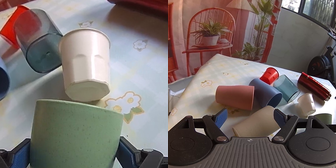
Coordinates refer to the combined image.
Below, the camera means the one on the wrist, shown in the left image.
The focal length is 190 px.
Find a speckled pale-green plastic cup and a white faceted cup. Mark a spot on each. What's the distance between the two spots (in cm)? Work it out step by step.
Speckled pale-green plastic cup: pixel (74, 143), depth: about 10.4 cm
White faceted cup: pixel (86, 64), depth: about 19.0 cm
Gap in the image plane: about 6.0 cm
Depth gap = 19.0 - 10.4 = 8.6 cm
Distance = sqrt(gap in the image plane^2 + depth gap^2) = sqrt(6.0^2 + 8.6^2) = 10.5 cm
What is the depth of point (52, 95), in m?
0.249
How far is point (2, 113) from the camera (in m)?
0.264
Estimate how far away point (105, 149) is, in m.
0.110
